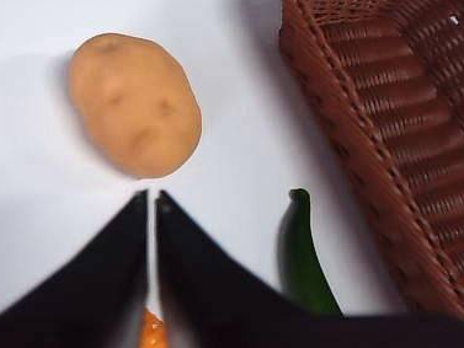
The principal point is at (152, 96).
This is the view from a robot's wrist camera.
Input: position of the tan potato wrt camera, x right, y down, z forward, units millimetres?
Output: [-12, -2, 307]
